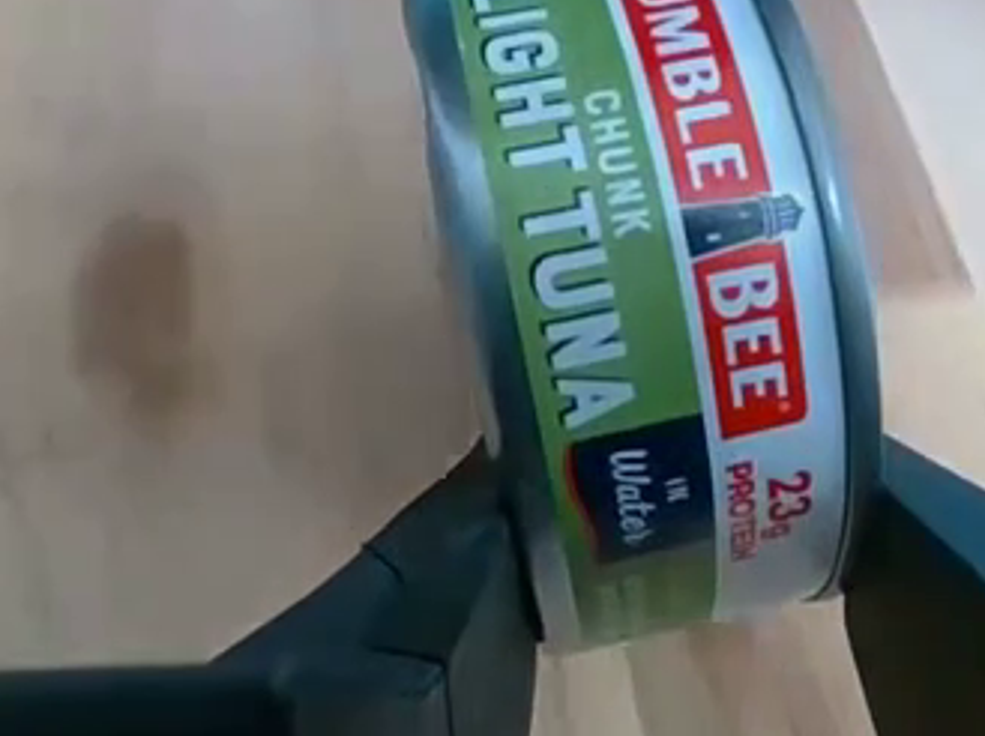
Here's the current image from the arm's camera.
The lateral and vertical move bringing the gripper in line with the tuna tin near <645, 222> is 0.7 centimeters left and 3.4 centimeters up.
